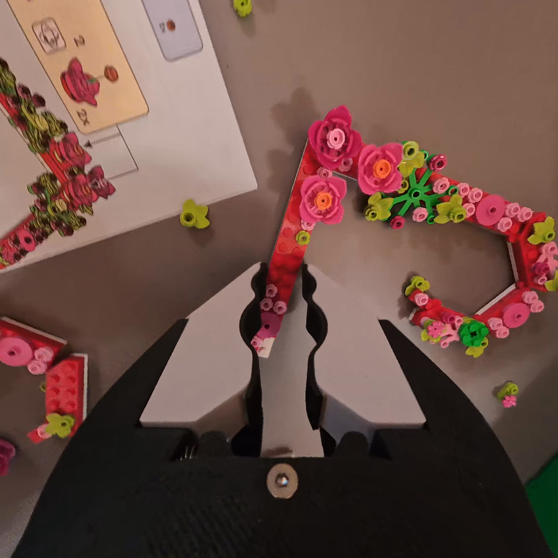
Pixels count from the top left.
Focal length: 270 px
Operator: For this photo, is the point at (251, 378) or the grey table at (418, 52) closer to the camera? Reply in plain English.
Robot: Comparing how far the point at (251, 378) and the grey table at (418, 52) are from the camera, the nearer is the point at (251, 378).
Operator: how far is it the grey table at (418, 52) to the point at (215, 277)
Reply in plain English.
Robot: Measured in 3D, the distance from the grey table at (418, 52) to the point at (215, 277) is 150 mm.
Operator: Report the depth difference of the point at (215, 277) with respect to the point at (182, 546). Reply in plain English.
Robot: The distance from the camera to the point at (215, 277) minus the distance to the point at (182, 546) comes out to 115 mm.
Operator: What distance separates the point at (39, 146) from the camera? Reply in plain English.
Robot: The estimated depth of the point at (39, 146) from the camera is 131 mm.
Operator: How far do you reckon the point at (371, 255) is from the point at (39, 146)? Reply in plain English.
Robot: Measured in 3D, the distance from the point at (371, 255) to the point at (39, 146) is 173 mm.
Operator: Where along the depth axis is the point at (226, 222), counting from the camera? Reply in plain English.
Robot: As far as I can tell, the point at (226, 222) is 149 mm from the camera.
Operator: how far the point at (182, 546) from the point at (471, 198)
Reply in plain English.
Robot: A straight line from the point at (182, 546) to the point at (471, 198) would be 176 mm long.
